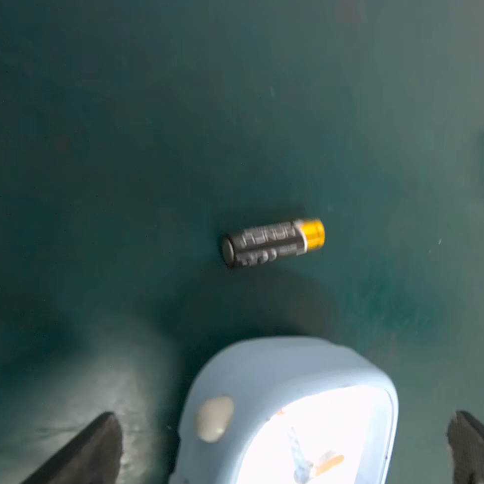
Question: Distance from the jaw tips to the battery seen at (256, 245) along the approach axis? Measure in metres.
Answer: Approx. 0.063 metres

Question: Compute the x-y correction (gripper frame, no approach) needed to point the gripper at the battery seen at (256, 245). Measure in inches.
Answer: 0.5 inches to the left, then 1.0 inches up

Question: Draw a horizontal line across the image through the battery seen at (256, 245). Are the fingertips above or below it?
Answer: Below

